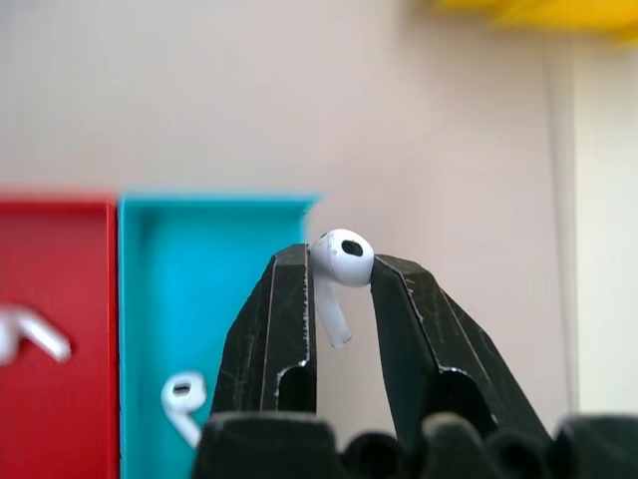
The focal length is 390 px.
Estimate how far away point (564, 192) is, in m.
0.236
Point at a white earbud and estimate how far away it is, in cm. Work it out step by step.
Pixel: (184, 389)
Edge pixels: (183, 372), (183, 437)
Apparent size = 437 - 372 = 65 px
Real size: about 2.4 cm
Depth = focal length * real size / apparent size = 390 * 2.4 / 65 = 14.4 cm
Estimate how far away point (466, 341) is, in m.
0.065
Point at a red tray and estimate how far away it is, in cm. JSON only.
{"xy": [58, 254], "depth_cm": 15.2}
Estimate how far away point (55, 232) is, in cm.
15.3
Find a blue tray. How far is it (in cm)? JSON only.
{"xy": [195, 254], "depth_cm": 16.1}
